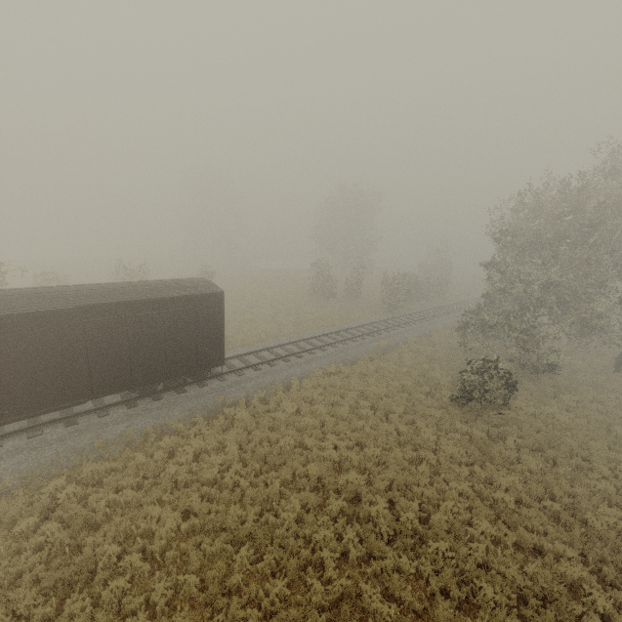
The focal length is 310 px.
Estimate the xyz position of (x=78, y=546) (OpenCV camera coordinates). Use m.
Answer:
(-6.11, 6.19, 8.21)

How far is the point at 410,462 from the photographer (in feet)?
40.2

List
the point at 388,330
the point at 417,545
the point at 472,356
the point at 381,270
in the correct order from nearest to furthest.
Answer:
the point at 417,545 < the point at 472,356 < the point at 388,330 < the point at 381,270

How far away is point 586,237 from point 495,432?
36.0ft

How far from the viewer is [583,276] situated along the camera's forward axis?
710 inches

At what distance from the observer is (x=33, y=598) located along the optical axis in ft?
23.0

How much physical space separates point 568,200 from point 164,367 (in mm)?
23135

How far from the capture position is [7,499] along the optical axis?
9.33 meters

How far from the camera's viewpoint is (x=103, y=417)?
12450 millimetres

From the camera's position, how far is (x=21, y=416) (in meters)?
10.3

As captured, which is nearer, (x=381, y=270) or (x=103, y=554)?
(x=103, y=554)

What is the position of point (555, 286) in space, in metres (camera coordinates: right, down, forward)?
(13.20, -1.31, 16.93)

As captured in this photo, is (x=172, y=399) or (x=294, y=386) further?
(x=294, y=386)

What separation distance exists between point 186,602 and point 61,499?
485cm

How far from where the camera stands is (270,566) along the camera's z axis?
26.9 feet

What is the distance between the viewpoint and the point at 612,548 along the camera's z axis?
9.21 m

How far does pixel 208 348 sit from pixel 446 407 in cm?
1218

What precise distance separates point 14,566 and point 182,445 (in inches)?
195

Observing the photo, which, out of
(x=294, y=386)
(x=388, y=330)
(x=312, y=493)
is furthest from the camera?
(x=388, y=330)

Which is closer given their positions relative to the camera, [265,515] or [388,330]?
[265,515]

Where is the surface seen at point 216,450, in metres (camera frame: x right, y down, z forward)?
(-3.68, 5.43, 12.14)

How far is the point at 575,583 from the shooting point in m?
8.33
